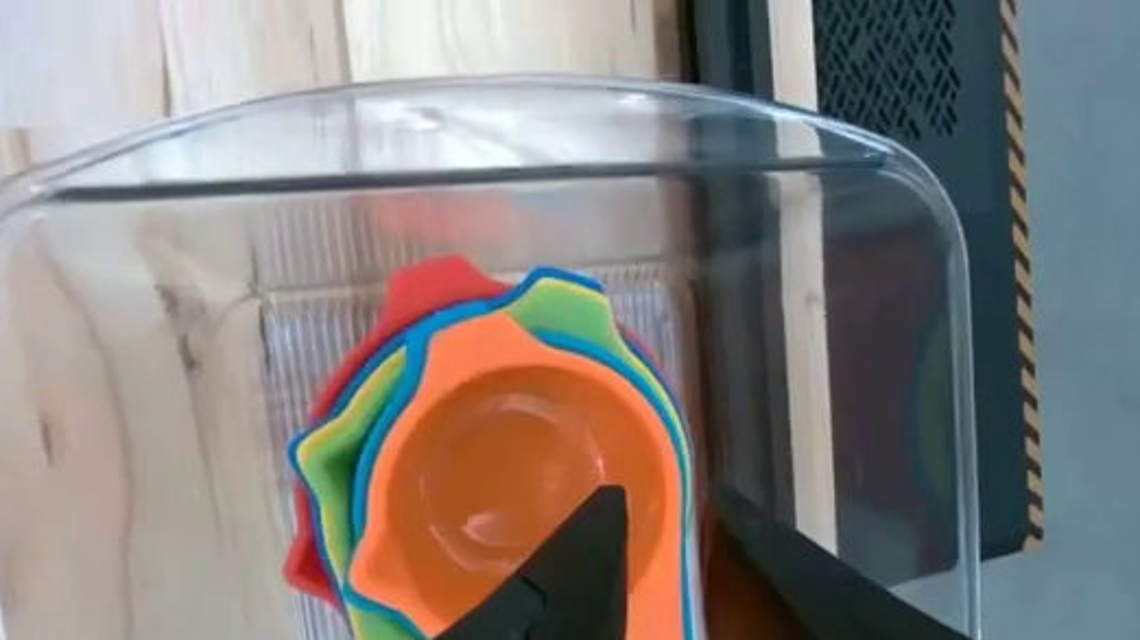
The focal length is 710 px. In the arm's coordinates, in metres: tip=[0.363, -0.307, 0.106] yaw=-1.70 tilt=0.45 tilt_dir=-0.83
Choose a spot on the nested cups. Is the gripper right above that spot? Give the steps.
Nested cups: pixel (481, 492)
Spot straight below the gripper: (600, 483)
Error right in the image ≈ -0.023 m
Error up in the image ≈ -0.001 m
Image right, in the arm's axes = (cos(yaw), sin(yaw)) = (cos(-1.70), sin(-1.70)) = (-0.129, -0.992)
Image up, in the arm's axes = (-sin(yaw), cos(yaw)) = (0.992, -0.129)
Move = error right × image right + error up × image up = -0.023 × (-0.129, -0.992) + (-0.001) × (0.992, -0.129) = (0.002, 0.023) m
New position = tip + move = (0.363, -0.307) + (0.002, 0.023) = (0.365, -0.284) m
Distance to move = √(0.002² + 0.023²) = 0.023 m
Lined up (within 0.02 m)? 0.023 ≥ 0.02, so no
